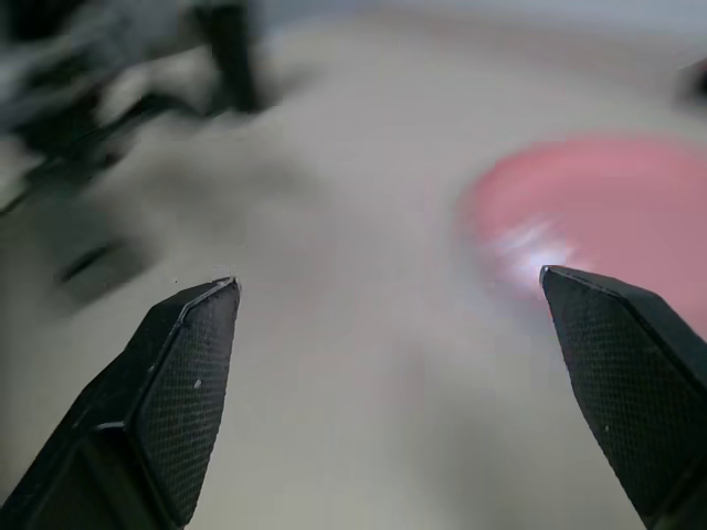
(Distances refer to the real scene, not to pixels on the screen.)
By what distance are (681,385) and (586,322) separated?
0.080ft

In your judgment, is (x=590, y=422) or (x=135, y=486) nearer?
(x=135, y=486)

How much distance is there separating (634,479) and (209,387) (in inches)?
2.89

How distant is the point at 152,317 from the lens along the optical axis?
73mm

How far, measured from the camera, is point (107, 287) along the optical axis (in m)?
0.33

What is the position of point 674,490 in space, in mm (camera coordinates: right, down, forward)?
(46, 32, 61)

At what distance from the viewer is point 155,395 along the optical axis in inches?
2.40

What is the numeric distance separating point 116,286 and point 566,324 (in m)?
0.33

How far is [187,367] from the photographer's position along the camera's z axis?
7.1 centimetres

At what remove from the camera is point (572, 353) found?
0.295 feet

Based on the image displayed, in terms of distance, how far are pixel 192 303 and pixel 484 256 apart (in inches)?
10.34

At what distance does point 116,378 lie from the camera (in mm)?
62

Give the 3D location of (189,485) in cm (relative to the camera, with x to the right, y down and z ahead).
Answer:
(-2.6, 3.6, 6.9)

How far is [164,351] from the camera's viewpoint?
0.213ft

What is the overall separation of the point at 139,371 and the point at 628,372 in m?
0.08

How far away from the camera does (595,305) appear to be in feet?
0.26

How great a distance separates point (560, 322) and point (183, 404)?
0.254ft

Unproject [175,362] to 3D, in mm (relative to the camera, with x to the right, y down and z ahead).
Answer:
(-27, 15, 67)

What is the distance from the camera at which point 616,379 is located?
0.242 ft

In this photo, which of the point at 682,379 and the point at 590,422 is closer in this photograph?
the point at 682,379
